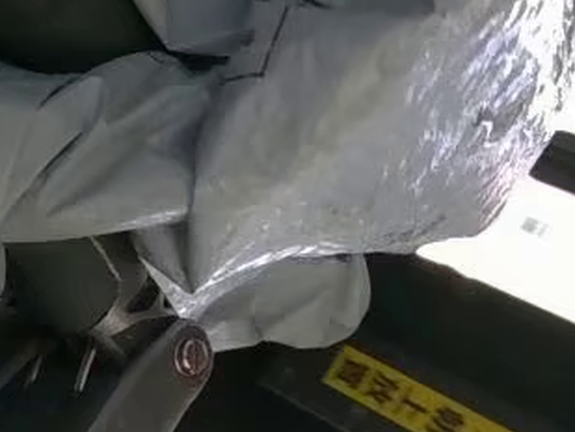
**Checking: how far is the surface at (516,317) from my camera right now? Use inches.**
13.5

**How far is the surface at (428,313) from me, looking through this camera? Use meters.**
0.351

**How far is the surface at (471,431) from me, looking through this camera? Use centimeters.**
32.2

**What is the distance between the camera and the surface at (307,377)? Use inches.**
13.6

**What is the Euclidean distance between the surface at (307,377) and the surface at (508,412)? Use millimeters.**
82

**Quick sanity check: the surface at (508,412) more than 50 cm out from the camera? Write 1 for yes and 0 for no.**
0

